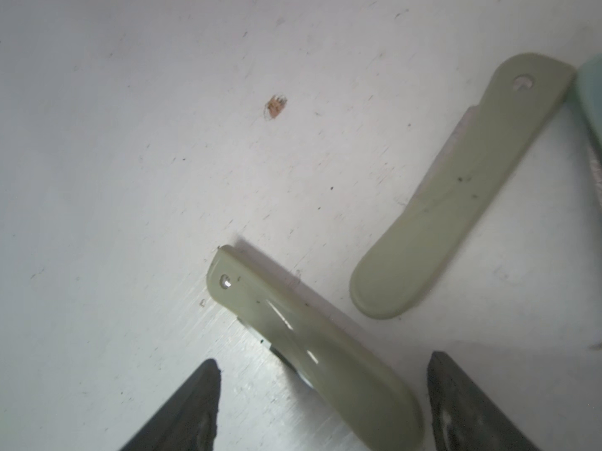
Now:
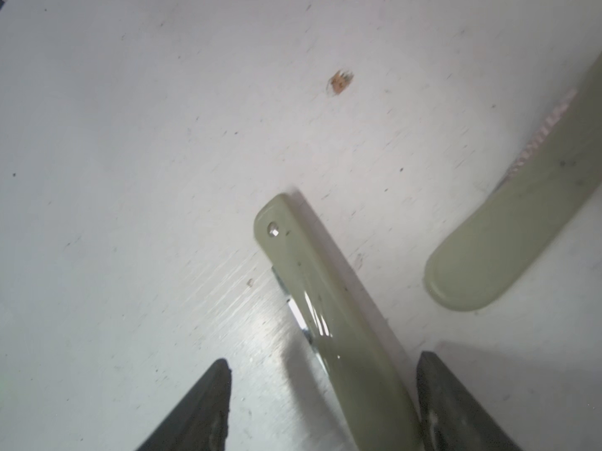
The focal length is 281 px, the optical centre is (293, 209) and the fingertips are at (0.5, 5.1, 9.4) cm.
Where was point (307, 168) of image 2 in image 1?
[249, 190]
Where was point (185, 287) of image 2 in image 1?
[144, 311]
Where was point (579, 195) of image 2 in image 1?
[475, 207]
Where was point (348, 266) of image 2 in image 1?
[297, 281]
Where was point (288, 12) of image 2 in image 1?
[227, 39]
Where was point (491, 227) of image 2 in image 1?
[404, 240]
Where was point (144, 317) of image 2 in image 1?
[107, 342]
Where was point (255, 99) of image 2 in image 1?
[200, 125]
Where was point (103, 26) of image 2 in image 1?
[57, 56]
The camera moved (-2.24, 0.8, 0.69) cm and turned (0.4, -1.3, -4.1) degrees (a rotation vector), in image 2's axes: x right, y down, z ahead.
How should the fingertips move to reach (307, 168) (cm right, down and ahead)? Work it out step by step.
In image 1: (249, 190)
Lens distortion: small
Without the rotation = (249, 190) rotated by (-0.4, 1.3, 4.1) degrees = (257, 189)
Disparity in x = 257 - 307 = -50 px
Pixels from centre = 257 - 293 = -36 px
Depth = (focal length × move right - pixels from centre × move ahead) / disparity = (281 × (-2.24) - (-36) × 0.69) / (-50) = (-629.44 - (-24.84)) / (-50) = -604.6 / (-50) = 12.1 cm
Right of the camera = (x - centre x) × depth / focal length = (307 - 293) × 12.1 / 281 = 0.6 cm
Down from the camera = (y - centre y) × depth / focal length = (168 - 209) × 12.1 / 281 = -1.8 cm
Offset = (right, down, depth) - fingertips = (0.6, -1.8, 12.1) - (0.5, 5.1, 9.4) = (0.1, -6.9, 2.7) cm
Between the fingers? no
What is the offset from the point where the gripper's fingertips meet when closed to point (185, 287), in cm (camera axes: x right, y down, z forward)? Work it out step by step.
In image 1: (144, 311)
Lens distortion: small
Without the rotation = (144, 311) rotated by (-0.4, 1.3, 4.1) degrees = (145, 301)
Disparity in x = 145 - 185 = -40 px
Pixels from centre = 145 - 293 = -148 px
Depth = (focal length × move right - pixels from centre × move ahead) / disparity = (281 × (-2.24) - (-148) × 0.69) / (-40) = (-629.44 - (-102.12)) / (-40) = -527.32 / (-40) = 13.2 cm
Right of the camera ≈ -5.1 cm
Down from the camera ≈ 3.4 cm
Offset = (right, down, depth) - fingertips = (-5.1, 3.4, 13.2) - (0.5, 5.1, 9.4) = (-5.6, -1.7, 3.8) cm
Between the fingers? no
